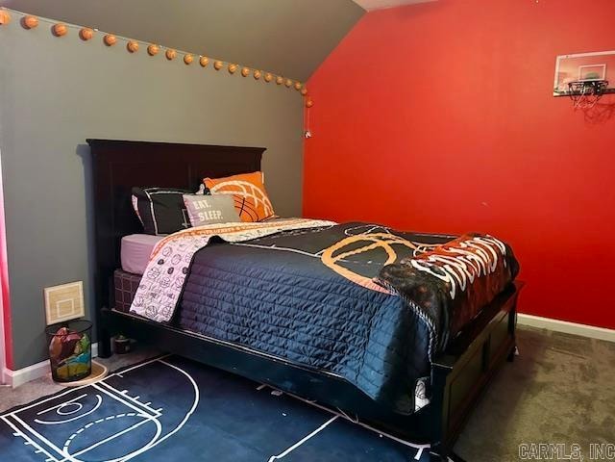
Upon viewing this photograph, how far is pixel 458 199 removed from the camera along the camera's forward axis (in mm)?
3738

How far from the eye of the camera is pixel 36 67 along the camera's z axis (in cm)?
241

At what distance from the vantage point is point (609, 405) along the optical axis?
2375mm

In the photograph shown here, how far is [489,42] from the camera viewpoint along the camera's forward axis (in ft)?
11.5

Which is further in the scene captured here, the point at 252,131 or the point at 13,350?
the point at 252,131

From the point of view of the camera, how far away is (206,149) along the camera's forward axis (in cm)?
330

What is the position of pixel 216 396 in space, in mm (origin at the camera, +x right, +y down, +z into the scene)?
(-441, 800, 2344)

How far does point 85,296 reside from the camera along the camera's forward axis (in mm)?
2727

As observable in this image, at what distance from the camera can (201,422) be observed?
2115 millimetres

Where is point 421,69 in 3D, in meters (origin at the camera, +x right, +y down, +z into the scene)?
(0.89, -1.26, 3.78)

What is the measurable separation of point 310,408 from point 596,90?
8.94 ft

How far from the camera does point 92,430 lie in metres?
2.04

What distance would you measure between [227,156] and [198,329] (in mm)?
1530

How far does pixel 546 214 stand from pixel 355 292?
2.15 m

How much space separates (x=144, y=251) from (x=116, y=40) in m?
1.22

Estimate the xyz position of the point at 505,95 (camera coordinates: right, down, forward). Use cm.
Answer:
(143, -97, 348)

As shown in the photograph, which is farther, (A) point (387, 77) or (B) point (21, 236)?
(A) point (387, 77)

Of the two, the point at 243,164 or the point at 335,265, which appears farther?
the point at 243,164

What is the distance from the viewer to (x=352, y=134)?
4.16 m

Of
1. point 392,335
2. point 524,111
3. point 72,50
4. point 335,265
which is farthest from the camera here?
point 524,111

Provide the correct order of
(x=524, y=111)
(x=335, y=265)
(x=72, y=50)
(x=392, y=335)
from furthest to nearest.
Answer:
(x=524, y=111) → (x=72, y=50) → (x=335, y=265) → (x=392, y=335)

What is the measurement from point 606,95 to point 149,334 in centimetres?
319

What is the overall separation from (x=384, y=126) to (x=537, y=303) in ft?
5.91
